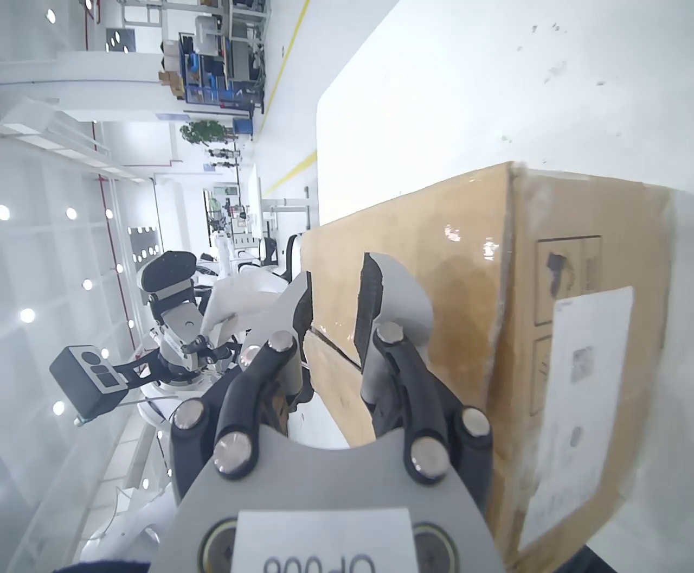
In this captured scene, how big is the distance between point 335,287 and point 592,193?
0.606 feet

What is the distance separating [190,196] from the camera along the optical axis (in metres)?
6.572

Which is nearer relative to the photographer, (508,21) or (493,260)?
(493,260)

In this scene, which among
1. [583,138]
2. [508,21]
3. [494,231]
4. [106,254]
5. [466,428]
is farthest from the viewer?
[106,254]

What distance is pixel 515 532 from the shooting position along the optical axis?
0.107 meters

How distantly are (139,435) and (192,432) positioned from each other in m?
7.304

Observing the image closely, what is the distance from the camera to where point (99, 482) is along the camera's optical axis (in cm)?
425.7

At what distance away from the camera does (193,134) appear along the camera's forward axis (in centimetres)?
561.2

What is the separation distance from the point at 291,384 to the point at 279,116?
4310 mm

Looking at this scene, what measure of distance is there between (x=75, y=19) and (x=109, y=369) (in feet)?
24.136

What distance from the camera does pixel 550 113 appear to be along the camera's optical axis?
195 mm

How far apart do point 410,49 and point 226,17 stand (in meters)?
5.425

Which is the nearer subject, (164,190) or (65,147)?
(65,147)

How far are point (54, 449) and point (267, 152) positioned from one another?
583.7cm

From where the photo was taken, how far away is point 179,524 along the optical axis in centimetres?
4.6

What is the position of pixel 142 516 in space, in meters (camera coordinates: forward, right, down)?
(0.461, -0.369, 0.462)

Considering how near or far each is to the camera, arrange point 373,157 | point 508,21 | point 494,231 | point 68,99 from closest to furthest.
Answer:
point 494,231
point 508,21
point 373,157
point 68,99

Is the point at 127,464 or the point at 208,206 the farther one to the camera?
the point at 208,206

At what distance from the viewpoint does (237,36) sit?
407.0cm

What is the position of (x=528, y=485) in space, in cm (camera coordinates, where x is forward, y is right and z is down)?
(10.4, 8.6, 9.1)

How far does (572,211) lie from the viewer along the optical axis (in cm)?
9.3

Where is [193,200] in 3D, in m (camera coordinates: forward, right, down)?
(6.605, -3.598, -1.971)

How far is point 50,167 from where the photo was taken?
14.371 ft
